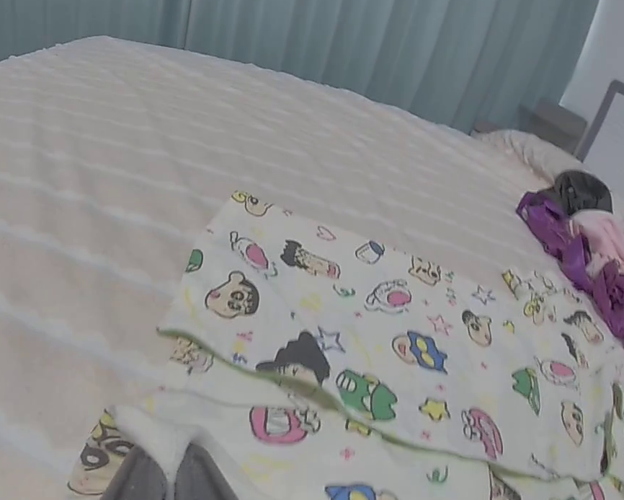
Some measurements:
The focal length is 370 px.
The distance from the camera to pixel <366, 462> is 22 centimeters.
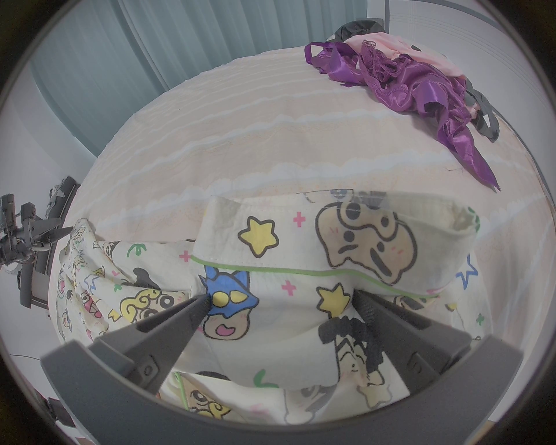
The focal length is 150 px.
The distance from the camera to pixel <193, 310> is 6 centimeters.
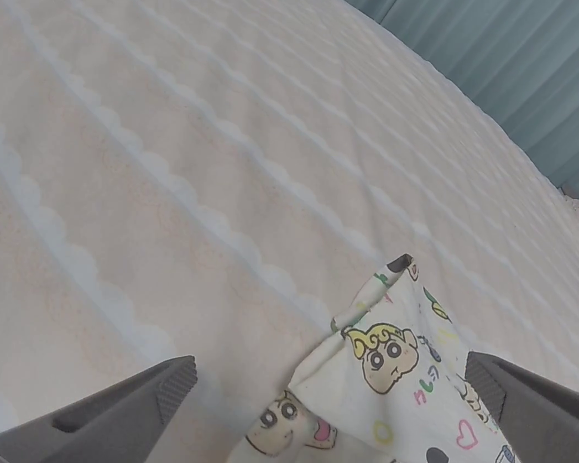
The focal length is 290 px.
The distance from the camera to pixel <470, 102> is 88 centimeters.
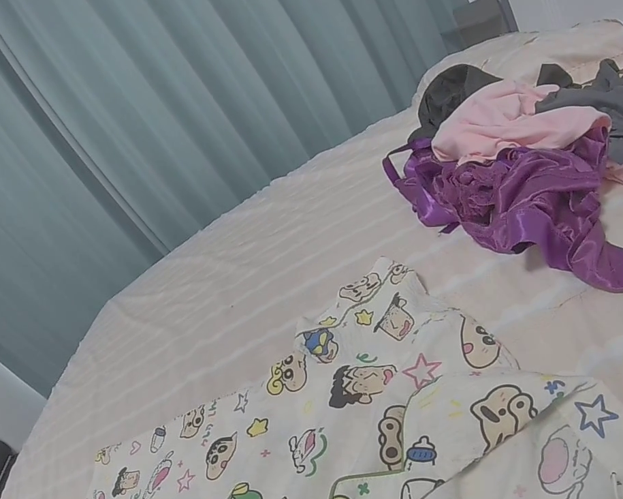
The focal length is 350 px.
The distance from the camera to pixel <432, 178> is 48 centimeters.
